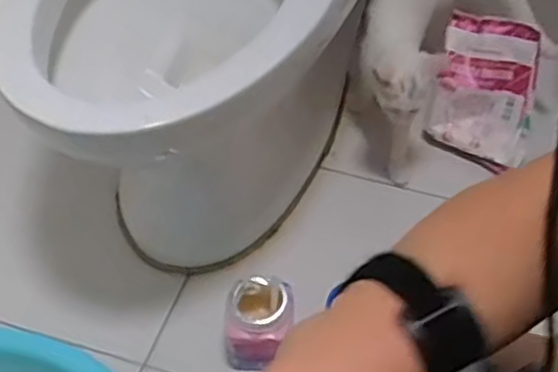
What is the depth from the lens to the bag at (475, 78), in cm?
102.6
